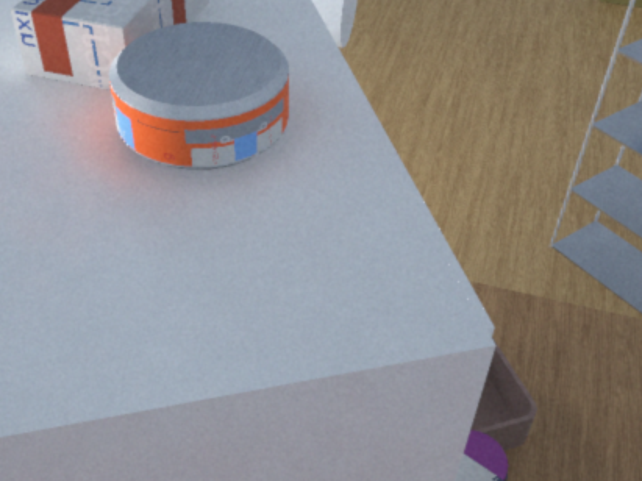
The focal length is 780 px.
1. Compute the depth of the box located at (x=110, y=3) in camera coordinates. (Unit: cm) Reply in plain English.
40 cm or so.
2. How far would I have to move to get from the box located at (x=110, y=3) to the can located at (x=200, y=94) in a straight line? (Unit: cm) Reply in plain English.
Estimated: 9 cm.
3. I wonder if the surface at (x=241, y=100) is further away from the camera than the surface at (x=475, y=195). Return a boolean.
False
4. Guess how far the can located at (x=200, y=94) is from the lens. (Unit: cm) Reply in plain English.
Maybe 34 cm.
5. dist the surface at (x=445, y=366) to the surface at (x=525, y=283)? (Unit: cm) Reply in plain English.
Close to 179 cm.
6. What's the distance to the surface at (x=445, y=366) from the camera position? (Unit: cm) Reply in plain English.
It's about 29 cm away.
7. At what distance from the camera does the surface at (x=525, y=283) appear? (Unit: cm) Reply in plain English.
202 cm, roughly.
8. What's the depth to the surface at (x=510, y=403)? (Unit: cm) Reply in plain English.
Roughly 99 cm from the viewpoint.
